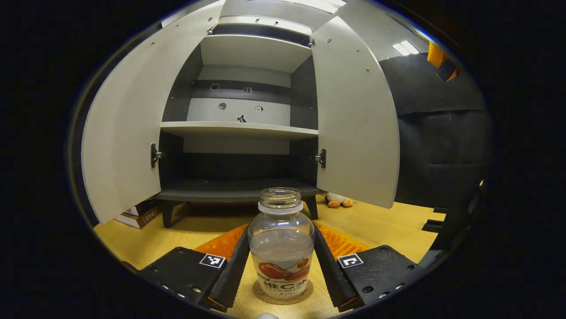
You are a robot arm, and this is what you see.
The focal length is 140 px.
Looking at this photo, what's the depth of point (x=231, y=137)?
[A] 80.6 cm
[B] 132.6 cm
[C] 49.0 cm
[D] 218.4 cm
[C] 49.0 cm
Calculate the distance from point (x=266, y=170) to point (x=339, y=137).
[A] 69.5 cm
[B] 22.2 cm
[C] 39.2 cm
[C] 39.2 cm
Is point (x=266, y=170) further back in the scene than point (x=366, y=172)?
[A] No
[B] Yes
[B] Yes
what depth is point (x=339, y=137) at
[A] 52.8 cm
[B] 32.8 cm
[B] 32.8 cm
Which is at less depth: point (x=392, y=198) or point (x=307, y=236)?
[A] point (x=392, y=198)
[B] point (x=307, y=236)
[B] point (x=307, y=236)
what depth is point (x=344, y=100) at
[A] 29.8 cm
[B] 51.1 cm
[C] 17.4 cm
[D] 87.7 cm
[A] 29.8 cm
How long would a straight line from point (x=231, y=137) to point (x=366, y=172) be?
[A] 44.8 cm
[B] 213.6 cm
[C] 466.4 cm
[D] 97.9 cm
[A] 44.8 cm
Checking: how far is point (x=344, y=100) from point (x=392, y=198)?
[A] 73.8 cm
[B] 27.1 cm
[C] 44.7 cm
[B] 27.1 cm
